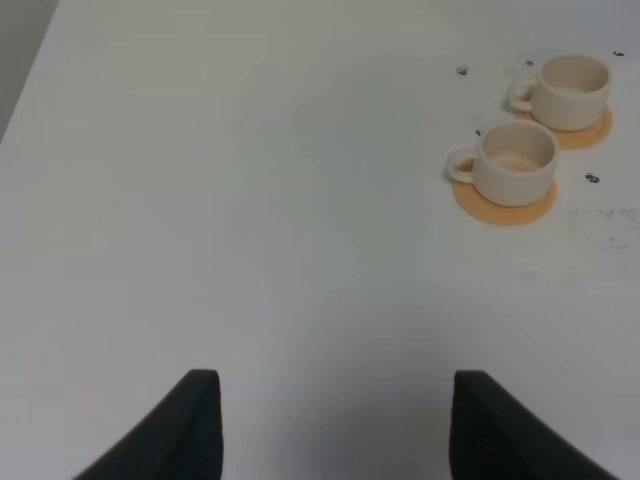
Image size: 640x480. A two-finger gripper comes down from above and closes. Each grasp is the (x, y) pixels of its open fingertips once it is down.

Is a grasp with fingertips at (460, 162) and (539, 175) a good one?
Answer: No

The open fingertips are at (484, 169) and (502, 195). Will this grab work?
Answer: No

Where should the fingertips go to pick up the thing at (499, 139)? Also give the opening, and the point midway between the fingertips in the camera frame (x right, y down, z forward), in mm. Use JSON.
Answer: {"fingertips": [[440, 158], [561, 179]], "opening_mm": 80, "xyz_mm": [118, -50, 415]}

